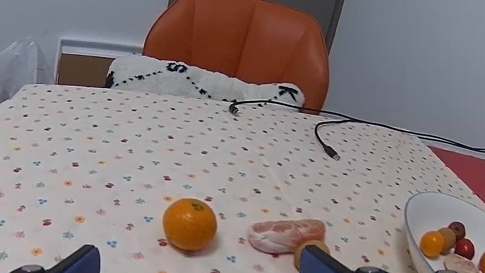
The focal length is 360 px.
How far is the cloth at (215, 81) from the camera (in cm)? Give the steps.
True size ≈ 46.8 cm
Edges: (108, 69), (302, 92)
Size in pixels = √((302 − 108)² + (92 − 69)²) = 195 px
Depth = focal length × true size ÷ size in pixels = 360 × 46.8 ÷ 195 = 86.4 cm
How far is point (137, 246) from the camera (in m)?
0.249
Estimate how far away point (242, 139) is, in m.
0.443
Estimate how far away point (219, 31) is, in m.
0.891
